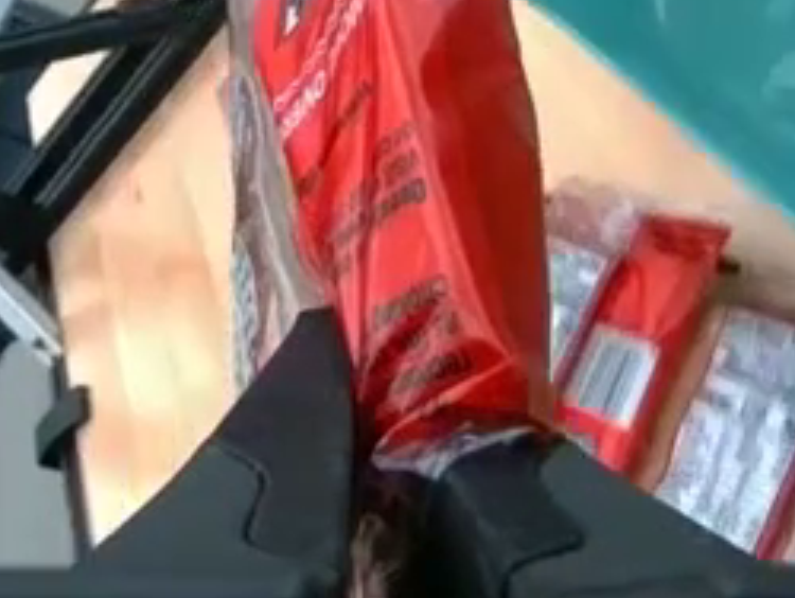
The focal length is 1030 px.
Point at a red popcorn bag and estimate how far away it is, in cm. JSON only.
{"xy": [643, 322], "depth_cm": 34.3}
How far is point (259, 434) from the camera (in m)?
0.07
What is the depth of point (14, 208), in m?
0.75
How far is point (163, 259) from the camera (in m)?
0.65
